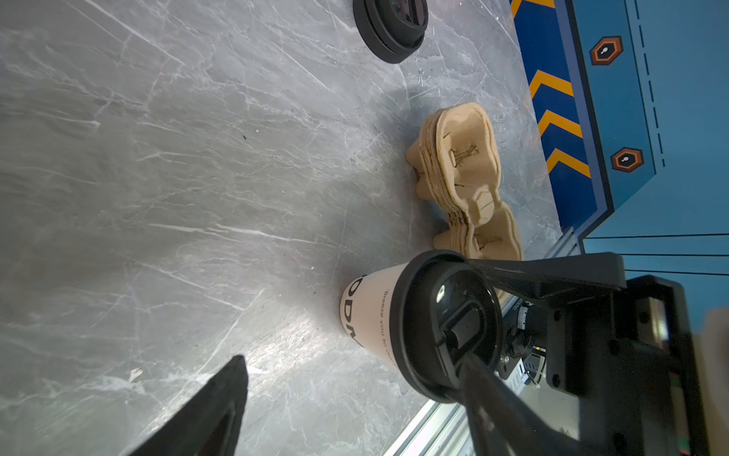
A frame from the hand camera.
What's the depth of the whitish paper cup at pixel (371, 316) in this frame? I'd say 7.2 inches.
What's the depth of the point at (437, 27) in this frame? I'd say 14.5 inches.
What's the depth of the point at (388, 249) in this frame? I'd say 11.4 inches.
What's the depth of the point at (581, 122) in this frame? I'd say 21.1 inches.
